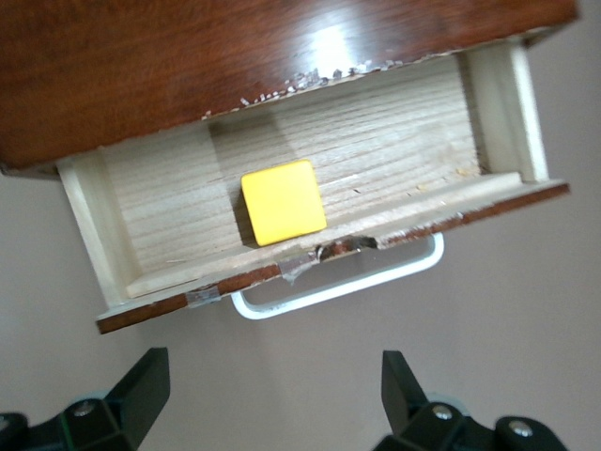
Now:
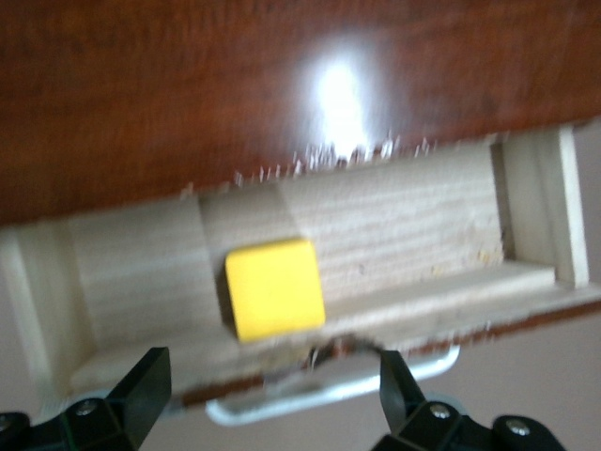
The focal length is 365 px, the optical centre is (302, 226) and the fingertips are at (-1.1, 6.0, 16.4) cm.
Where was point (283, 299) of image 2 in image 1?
[291, 209]
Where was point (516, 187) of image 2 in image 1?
[484, 108]
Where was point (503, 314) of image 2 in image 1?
[472, 206]
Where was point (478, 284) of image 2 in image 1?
[454, 190]
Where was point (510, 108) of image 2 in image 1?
[459, 28]
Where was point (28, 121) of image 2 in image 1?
[82, 71]
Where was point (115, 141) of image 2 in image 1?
[147, 80]
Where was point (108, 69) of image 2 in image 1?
[136, 24]
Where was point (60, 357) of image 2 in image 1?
[118, 270]
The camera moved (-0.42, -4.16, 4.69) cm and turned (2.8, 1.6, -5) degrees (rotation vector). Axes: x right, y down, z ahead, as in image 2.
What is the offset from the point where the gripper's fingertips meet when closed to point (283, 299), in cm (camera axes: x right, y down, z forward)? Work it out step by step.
Same point in image 1: (291, 209)
Lens distortion: small
Without the rotation = (291, 209) rotated by (-2.8, -1.6, 5) degrees = (282, 225)
Shift in y = 225 − 299 = -74 px
Pixels from centre = 225 − 226 = -1 px
Depth = (focal length × move down − pixels from centre × move ahead) / shift = (365 × (-4.16) − (-1) × 4.69) / (-74) = (-1518.4 − (-4.69)) / (-74) = -1513.71 / (-74) = 20.5 cm
Right of the camera = (x − centre x) × depth / focal length = (283 − 302) × 20.5 / 365 = -1.1 cm
Down from the camera = (y − centre y) × depth / focal length = (299 − 226) × 20.5 / 365 = 4.1 cm
Offset = (right, down, depth) − fingertips = (-1.1, 4.1, 20.5) − (-1.1, 6.0, 16.4) = (0.0, -1.9, 4.1) cm
Would the fingertips close on that exact spot? no
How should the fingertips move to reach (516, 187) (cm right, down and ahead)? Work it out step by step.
Same point in image 1: (484, 108)
Lens distortion: small
Without the rotation = (484, 108) rotated by (-2.8, -1.6, 5) degrees = (478, 144)
Shift in y = 144 − 187 = -43 px
Pixels from centre = 144 − 226 = -82 px
Depth = (focal length × move down − pixels from centre × move ahead) / shift = (365 × (-4.16) − (-82) × 4.69) / (-43) = (-1518.4 − (-384.58)) / (-43) = -1133.82 / (-43) = 26.4 cm
Right of the camera ≈ 15.6 cm
Down from the camera ≈ -2.9 cm
Offset = (right, down, depth) − fingertips = (15.6, -2.9, 26.4) − (-1.1, 6.0, 16.4) = (16.7, -8.9, 10.0) cm
Would the fingertips close on that exact spot? no
